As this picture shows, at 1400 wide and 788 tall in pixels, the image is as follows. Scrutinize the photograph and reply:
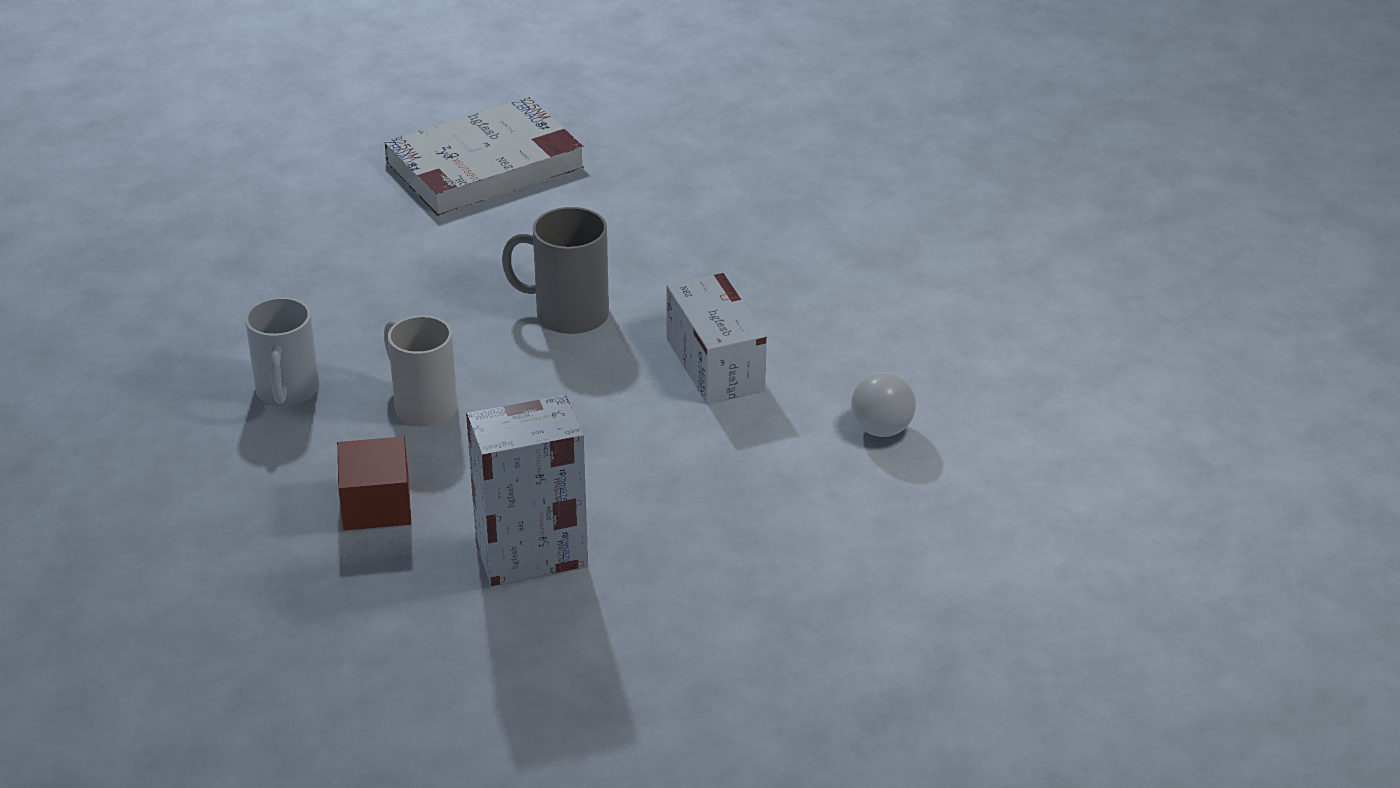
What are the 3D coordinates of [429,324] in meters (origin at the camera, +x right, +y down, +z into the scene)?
(-0.280, -0.072, 2.363)

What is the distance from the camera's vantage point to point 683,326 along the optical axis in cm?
241.8

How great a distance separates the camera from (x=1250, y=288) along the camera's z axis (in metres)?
2.57

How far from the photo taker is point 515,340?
248.5cm

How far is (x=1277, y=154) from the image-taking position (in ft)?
9.15

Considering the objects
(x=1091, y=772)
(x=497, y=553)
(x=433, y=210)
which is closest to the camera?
(x=1091, y=772)

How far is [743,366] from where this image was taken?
7.824ft

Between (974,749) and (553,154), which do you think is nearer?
(974,749)

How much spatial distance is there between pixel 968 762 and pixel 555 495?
45.4 cm

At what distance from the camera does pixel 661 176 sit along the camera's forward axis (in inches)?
108.07

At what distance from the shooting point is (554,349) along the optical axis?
2473 millimetres

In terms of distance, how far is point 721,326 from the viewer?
238.5 centimetres

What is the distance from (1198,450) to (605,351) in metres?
0.64

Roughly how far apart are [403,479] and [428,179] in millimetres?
574

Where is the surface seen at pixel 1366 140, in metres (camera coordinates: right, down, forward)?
(0.821, -0.312, 2.816)

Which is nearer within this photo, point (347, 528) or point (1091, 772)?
point (1091, 772)

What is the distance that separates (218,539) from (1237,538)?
995 millimetres
